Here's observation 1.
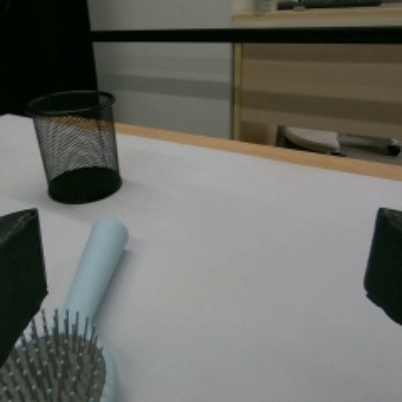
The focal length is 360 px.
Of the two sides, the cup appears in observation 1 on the left.
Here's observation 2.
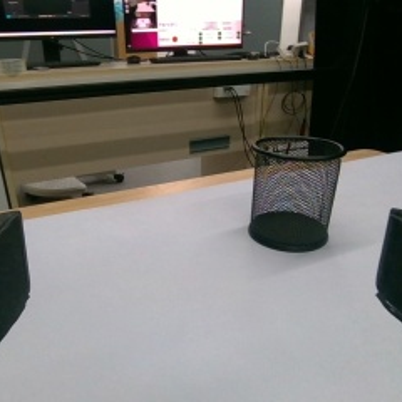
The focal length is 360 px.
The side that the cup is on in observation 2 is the right.
